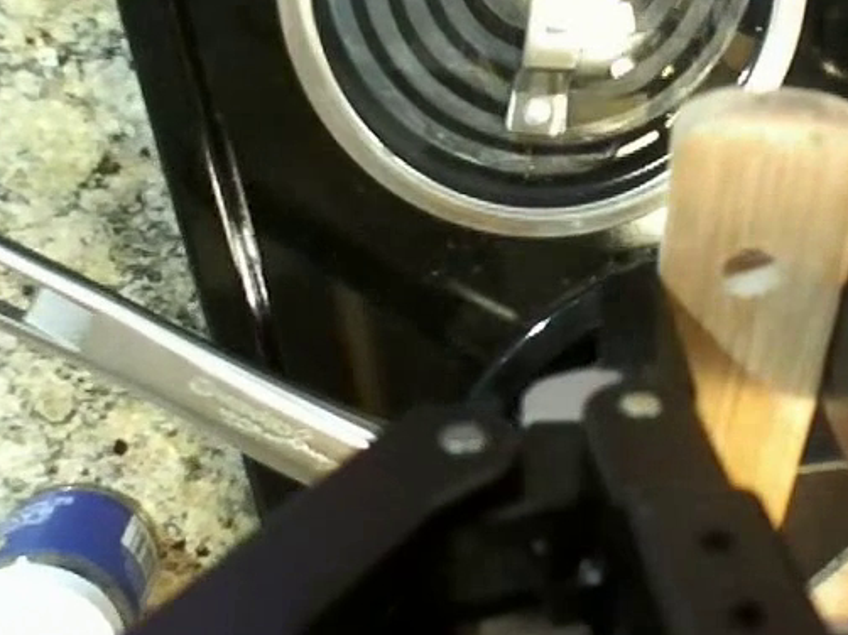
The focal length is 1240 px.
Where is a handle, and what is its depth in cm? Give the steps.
Position in the image: (776, 156)
Edges: (659, 270), (836, 317)
Size in the image = √((836 - 659)² + (317 - 270)²) = 183 px
Actual size ≈ 2.3 cm
Distance = focal length × actual size / size in the image = 1240 × 2.3 / 183 = 15.6 cm
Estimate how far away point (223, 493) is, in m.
0.521
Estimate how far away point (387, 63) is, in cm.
42.3
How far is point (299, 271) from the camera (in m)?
0.446
